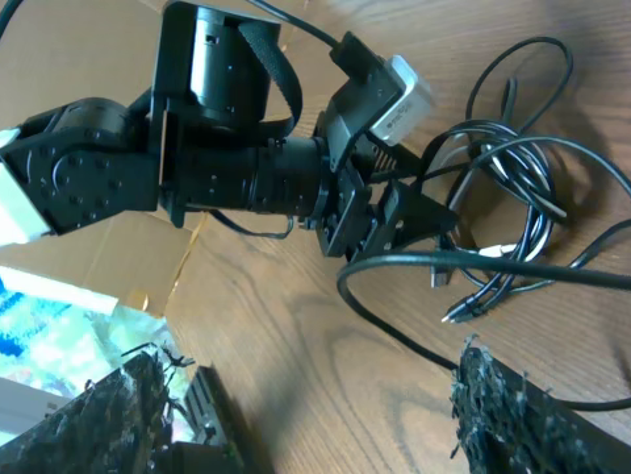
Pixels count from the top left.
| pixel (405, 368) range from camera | 36.3cm |
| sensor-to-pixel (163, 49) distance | 22.6cm |
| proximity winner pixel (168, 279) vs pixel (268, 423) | pixel (268, 423) |
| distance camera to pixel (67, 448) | 6.1cm |
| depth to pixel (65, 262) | 87.8cm |
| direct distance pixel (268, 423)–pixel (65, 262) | 63.2cm |
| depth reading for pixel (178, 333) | 85.3cm |
